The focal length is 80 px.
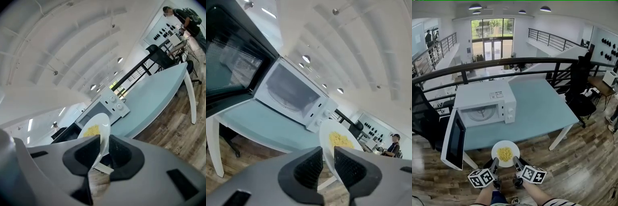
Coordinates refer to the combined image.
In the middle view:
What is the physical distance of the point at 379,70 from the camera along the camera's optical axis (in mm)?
2360

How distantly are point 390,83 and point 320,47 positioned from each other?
13.864ft

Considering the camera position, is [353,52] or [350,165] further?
[353,52]

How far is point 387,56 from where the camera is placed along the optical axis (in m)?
1.622

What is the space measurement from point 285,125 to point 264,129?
12.4cm

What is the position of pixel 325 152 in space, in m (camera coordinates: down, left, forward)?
(0.074, -0.021, 0.098)

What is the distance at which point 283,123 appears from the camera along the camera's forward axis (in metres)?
0.393

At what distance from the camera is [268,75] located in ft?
1.160

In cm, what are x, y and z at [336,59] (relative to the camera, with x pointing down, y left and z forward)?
(-259.8, -150.2, 398.1)

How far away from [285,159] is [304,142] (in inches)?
12.27

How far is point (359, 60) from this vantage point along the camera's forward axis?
2905 mm

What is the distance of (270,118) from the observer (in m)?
0.355

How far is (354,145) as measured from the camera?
0.441ft

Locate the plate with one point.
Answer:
(328, 131)

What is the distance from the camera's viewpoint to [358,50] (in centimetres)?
251.8

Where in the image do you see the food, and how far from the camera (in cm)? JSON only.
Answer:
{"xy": [341, 140], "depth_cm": 13.5}

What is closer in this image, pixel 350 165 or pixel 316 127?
pixel 350 165

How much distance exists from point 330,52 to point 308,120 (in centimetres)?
464.4

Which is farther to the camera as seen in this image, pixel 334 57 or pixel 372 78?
pixel 334 57
